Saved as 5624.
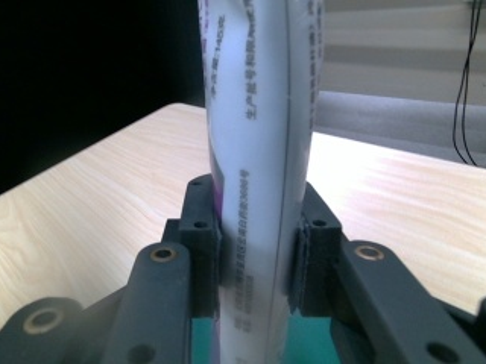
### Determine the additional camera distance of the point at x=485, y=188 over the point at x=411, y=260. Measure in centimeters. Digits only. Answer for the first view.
4.9

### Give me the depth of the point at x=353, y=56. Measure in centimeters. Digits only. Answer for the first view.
141.5

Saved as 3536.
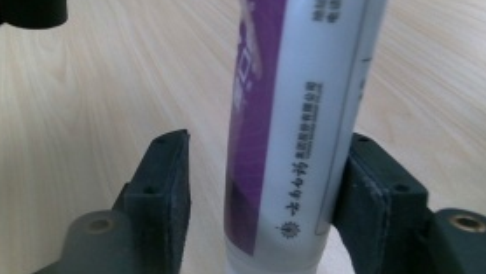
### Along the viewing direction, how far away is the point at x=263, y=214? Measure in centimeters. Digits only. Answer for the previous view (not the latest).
7.3

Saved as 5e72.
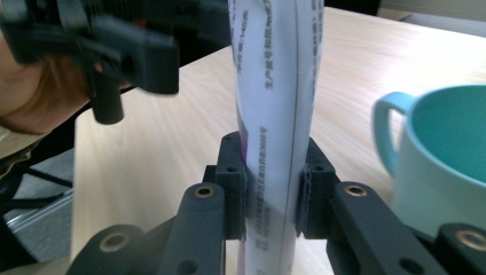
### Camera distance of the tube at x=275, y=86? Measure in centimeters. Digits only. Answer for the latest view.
6.2

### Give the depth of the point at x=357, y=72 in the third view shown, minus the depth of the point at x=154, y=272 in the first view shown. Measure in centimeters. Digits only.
30.8

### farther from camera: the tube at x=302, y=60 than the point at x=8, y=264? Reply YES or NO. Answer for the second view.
NO

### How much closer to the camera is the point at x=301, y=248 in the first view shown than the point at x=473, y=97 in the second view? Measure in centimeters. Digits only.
14.6

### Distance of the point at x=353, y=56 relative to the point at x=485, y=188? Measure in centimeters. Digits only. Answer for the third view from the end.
124.6

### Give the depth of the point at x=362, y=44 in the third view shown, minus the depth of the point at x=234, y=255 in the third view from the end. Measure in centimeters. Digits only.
35.1

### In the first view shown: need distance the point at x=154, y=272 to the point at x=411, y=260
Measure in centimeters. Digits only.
25.2

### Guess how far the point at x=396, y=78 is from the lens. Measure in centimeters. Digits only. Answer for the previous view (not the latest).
24.9

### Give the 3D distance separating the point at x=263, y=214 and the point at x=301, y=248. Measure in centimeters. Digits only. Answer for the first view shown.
1.4

